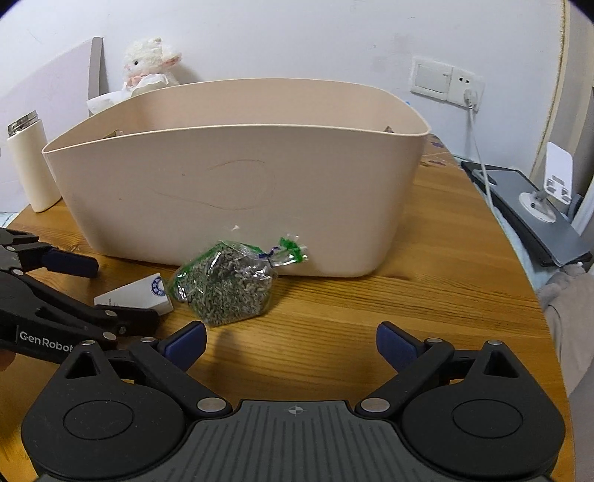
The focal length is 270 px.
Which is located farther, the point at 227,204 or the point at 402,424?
the point at 227,204

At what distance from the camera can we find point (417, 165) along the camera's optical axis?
0.143m

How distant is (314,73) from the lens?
503 millimetres

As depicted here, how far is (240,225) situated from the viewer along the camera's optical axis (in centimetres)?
16.5

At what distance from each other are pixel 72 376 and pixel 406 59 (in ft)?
2.204

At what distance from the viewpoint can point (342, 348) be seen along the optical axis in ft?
0.560

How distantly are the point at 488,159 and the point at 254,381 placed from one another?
726 millimetres

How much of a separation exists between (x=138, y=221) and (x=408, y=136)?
0.177 m

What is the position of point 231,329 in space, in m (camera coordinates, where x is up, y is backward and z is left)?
(-0.046, -0.179, 0.042)

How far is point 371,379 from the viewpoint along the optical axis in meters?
0.155

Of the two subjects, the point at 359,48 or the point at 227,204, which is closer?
the point at 227,204

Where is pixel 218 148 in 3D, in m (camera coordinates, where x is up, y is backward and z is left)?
(0.055, -0.127, 0.038)

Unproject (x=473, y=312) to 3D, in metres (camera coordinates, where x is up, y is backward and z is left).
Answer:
(-0.042, -0.190, -0.146)

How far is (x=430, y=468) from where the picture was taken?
3.6 centimetres

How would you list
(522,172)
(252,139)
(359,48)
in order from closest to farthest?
1. (252,139)
2. (359,48)
3. (522,172)

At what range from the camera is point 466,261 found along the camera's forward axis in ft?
0.763

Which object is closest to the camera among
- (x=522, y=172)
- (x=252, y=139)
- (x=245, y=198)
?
(x=252, y=139)

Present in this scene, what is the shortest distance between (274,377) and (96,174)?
0.173 meters

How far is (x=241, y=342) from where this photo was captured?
17.3cm

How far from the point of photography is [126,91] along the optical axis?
0.436m

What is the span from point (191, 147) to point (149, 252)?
104 millimetres

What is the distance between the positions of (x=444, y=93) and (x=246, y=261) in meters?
0.597

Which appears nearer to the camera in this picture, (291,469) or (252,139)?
(291,469)
